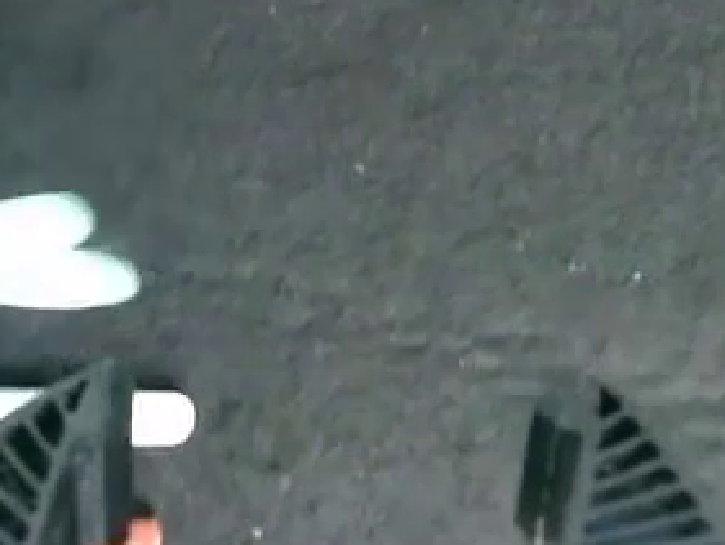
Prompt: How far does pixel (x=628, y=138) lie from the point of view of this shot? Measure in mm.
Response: 287 millimetres

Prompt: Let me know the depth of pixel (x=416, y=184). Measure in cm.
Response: 27.9 centimetres

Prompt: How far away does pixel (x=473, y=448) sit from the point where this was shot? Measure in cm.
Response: 28.8 centimetres

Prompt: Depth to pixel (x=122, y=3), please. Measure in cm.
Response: 26.4 centimetres

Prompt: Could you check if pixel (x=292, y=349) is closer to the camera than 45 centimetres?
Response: Yes

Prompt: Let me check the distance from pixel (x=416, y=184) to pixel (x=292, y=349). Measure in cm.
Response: 4.9 centimetres

